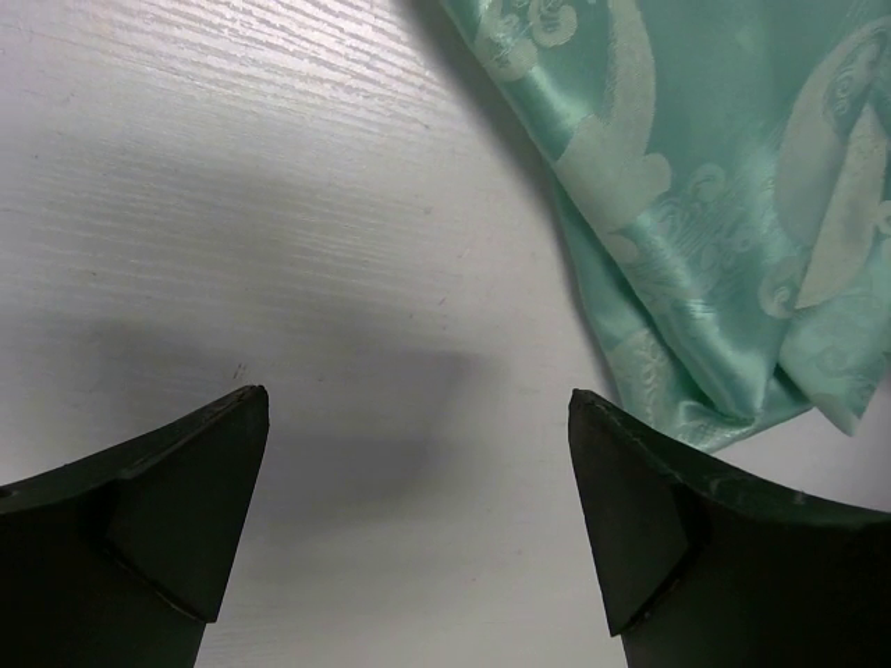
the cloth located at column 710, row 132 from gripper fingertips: 4.6 in
